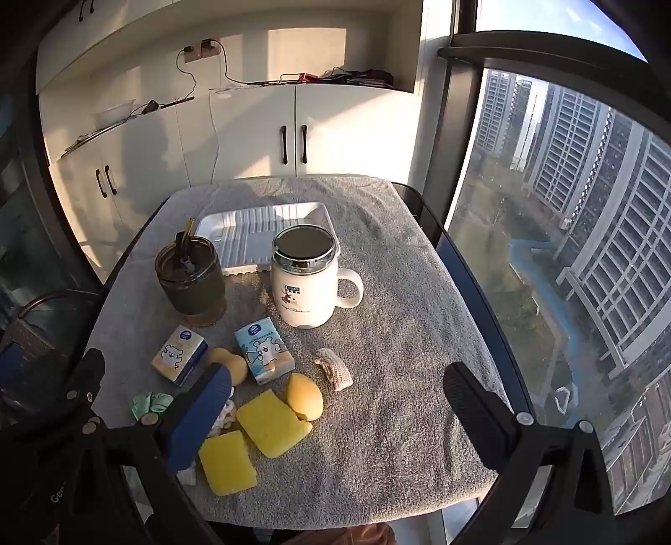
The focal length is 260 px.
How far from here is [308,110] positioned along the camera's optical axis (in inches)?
24.69

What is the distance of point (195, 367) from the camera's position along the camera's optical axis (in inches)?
11.78

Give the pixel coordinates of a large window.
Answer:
(566, 231)

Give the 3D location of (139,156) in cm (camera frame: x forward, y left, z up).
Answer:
(60.5, 69.0, 47.2)

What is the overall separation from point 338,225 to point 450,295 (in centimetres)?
27.2

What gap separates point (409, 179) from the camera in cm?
84.9

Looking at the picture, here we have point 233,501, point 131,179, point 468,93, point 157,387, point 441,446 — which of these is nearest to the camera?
point 233,501

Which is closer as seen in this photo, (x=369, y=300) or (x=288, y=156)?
(x=369, y=300)

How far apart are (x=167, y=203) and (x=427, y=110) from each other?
86.4 cm

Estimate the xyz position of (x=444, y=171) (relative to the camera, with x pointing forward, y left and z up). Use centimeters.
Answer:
(73.9, -36.2, 40.1)

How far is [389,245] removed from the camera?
497 millimetres

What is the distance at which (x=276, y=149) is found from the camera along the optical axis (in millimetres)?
710

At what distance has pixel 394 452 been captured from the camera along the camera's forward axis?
24.3 cm

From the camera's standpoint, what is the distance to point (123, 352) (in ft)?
0.967

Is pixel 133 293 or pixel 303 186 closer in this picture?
pixel 133 293

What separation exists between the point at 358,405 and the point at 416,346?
0.118m

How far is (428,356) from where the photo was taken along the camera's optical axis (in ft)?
1.083

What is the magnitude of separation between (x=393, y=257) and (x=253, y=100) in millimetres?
619
